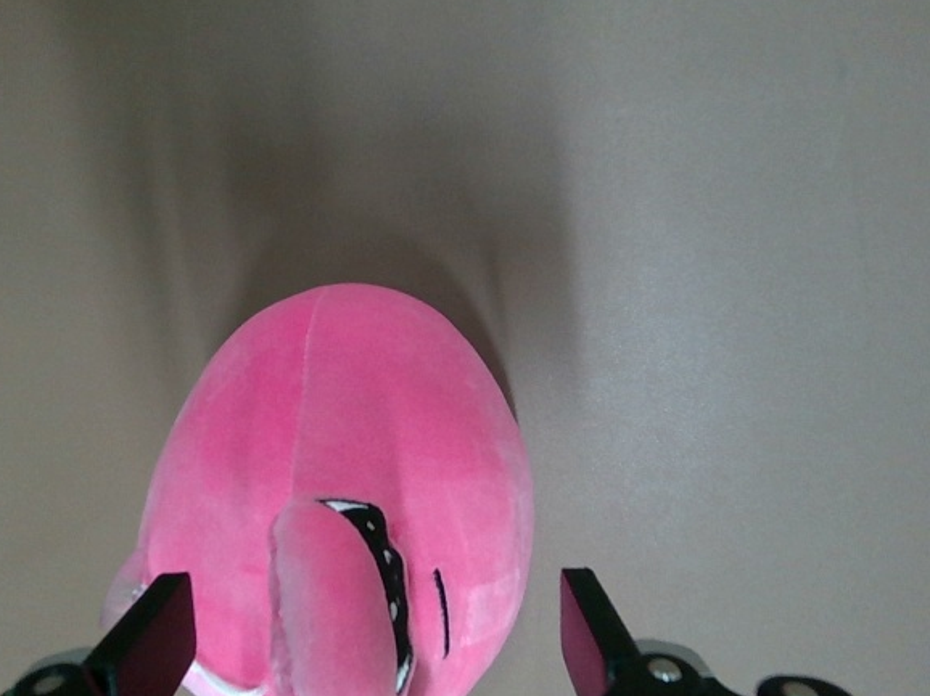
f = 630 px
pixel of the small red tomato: no small red tomato in view
